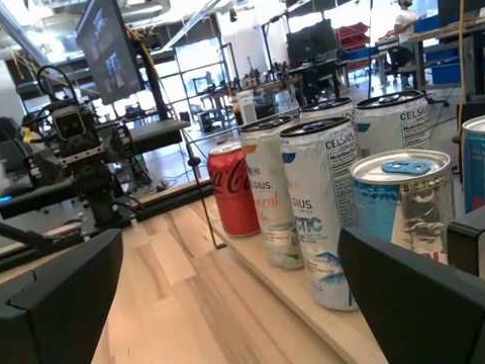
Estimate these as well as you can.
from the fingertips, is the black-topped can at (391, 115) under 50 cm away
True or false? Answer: true
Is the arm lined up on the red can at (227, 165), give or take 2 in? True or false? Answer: false
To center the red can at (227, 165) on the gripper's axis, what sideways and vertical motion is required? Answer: 2.0 cm to the right; 6.9 cm down
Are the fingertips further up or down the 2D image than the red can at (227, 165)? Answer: down
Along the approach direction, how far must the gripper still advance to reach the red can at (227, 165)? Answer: ~30.3 cm
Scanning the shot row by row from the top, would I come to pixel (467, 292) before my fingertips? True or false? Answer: false
